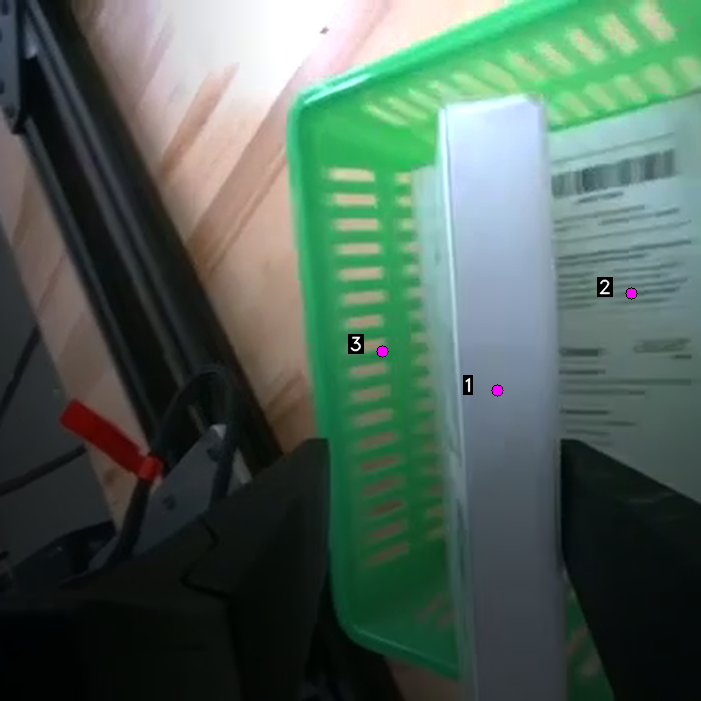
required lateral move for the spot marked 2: Right.
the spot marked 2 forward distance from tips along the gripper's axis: 2 inches.
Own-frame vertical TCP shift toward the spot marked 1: Up.
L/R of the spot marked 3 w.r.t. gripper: Left.
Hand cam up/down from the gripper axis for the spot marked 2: Up.
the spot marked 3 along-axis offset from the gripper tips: 3 inches.
